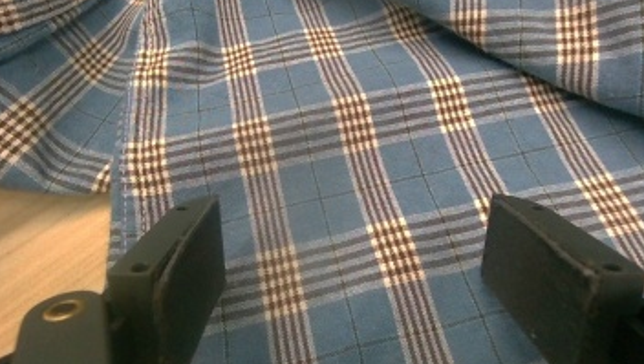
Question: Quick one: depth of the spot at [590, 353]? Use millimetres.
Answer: 64 mm

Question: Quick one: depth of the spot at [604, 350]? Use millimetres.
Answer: 64 mm

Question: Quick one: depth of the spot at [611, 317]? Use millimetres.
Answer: 62 mm

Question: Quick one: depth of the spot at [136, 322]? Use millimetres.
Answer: 65 mm

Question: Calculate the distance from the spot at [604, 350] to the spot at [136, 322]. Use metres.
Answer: 0.08 m

